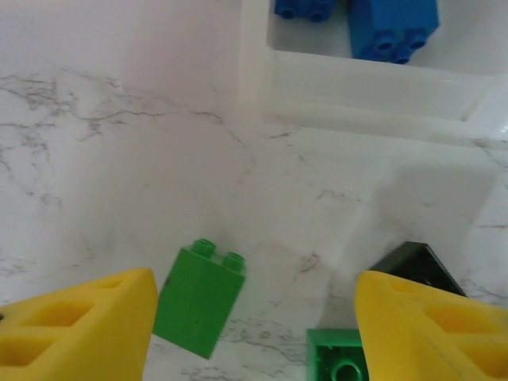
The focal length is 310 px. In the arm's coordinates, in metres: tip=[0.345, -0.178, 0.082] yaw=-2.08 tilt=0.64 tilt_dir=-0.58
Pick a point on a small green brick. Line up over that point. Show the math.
Small green brick: at (198, 301)
Going straight down, the gripper lands at: (249, 260)
Offset right in the picture ≈ -0.023 m
Offset up in the picture ≈ -0.014 m
Picture right, in the arm's axes = (cos(yaw), sin(yaw)) = (cos(-2.08), sin(-2.08)) = (-0.487, -0.873)
Picture up, in the arm's axes = (-sin(yaw), cos(yaw)) = (0.873, -0.487)
Move = offset right × picture right + offset up × picture up = -0.023 × (-0.487, -0.873) + (-0.014) × (0.873, -0.487) = (-0.001, 0.027) m
New position = tip + move = (0.345, -0.178) + (-0.001, 0.027) = (0.344, -0.151) m
Length of the move = √((-0.001)² + 0.027²) = 0.027 m
Lined up before moving (within 0.02 m)? 0.027 ≥ 0.02, so no
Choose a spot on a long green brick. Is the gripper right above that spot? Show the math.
Long green brick: at (341, 362)
Going straight down, the gripper lands at: (249, 260)
Offset right in the picture ≈ 0.041 m
Offset up in the picture ≈ -0.043 m
Picture right, in the arm's axes = (cos(yaw), sin(yaw)) = (cos(-2.08), sin(-2.08)) = (-0.487, -0.873)
Picture up, in the arm's axes = (-sin(yaw), cos(yaw)) = (0.873, -0.487)
Move = offset right × picture right + offset up × picture up = 0.041 × (-0.487, -0.873) + (-0.043) × (0.873, -0.487) = (-0.058, -0.015) m
New position = tip + move = (0.345, -0.178) + (-0.058, -0.015) = (0.287, -0.193) m
Length of the move = √((-0.058)² + (-0.015)²) = 0.060 m
Lined up (within 0.02 m)? 0.060 ≥ 0.02, so no
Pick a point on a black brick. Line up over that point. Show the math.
Black brick: at (413, 266)
Going straight down, the gripper lands at: (249, 260)
Offset right in the picture ≈ 0.075 m
Offset up in the picture ≈ 0.001 m
Picture right, in the arm's axes = (cos(yaw), sin(yaw)) = (cos(-2.08), sin(-2.08)) = (-0.487, -0.873)
Picture up, in the arm's axes = (-sin(yaw), cos(yaw)) = (0.873, -0.487)
Move = offset right × picture right + offset up × picture up = 0.075 × (-0.487, -0.873) + 0.001 × (0.873, -0.487) = (-0.036, -0.066) m
New position = tip + move = (0.345, -0.178) + (-0.036, -0.066) = (0.309, -0.244) m
Length of the move = √((-0.036)² + (-0.066)²) = 0.075 m
Lined up before moving (within 0.02 m)? 0.075 ≥ 0.02, so no
